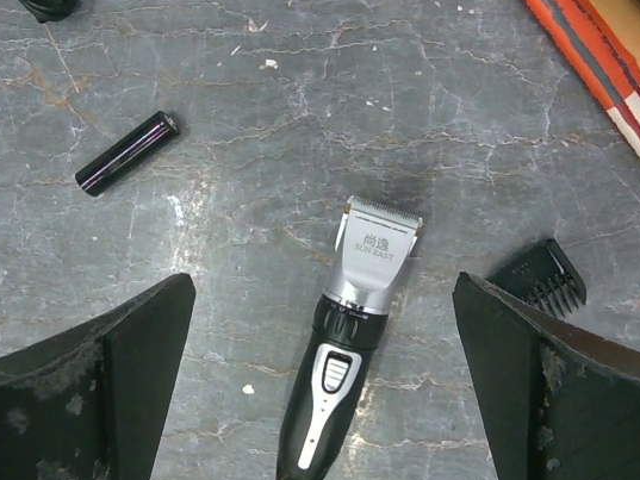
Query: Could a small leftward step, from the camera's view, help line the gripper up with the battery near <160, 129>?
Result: yes
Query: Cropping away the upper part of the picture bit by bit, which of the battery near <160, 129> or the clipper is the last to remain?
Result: the clipper
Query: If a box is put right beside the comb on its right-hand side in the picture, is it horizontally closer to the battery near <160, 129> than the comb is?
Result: no
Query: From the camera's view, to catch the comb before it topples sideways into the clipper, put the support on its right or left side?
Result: left
